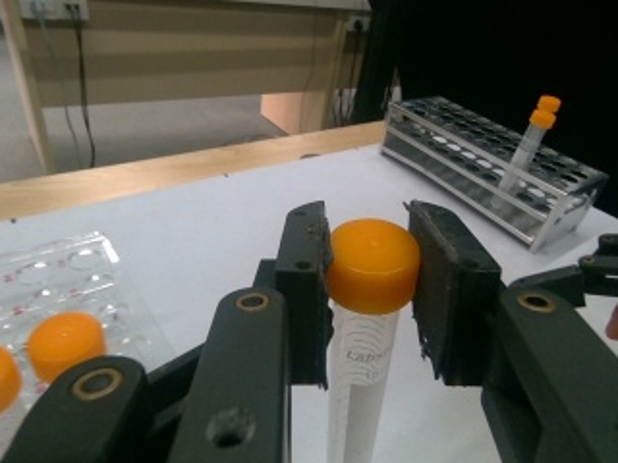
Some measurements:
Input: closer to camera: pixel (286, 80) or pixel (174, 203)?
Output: Pixel (174, 203)
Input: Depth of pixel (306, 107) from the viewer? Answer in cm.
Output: 200.3 centimetres
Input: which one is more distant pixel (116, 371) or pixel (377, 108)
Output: Pixel (377, 108)
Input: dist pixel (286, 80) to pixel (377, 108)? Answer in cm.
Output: 39.9 centimetres
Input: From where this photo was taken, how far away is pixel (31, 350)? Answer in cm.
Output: 12.9 centimetres
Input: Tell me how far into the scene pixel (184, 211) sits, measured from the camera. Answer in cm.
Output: 40.3 centimetres
